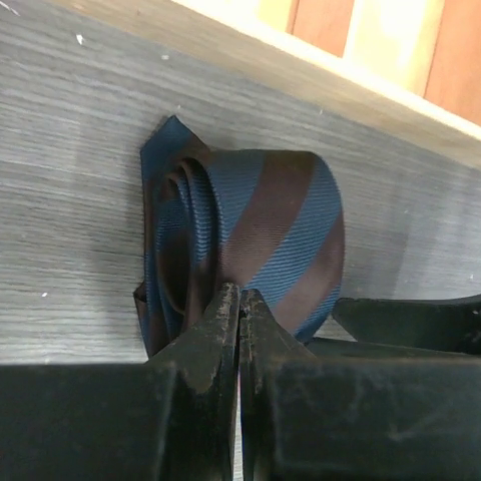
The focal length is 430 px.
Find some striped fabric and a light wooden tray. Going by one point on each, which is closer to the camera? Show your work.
Striped fabric: at (243, 205), depth: about 15.5 cm
Light wooden tray: at (464, 74), depth: about 25.3 cm
Depths: 15.5 < 25.3
Answer: striped fabric
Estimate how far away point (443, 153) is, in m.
0.292
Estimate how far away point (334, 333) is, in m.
0.272
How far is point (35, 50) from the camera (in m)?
0.168
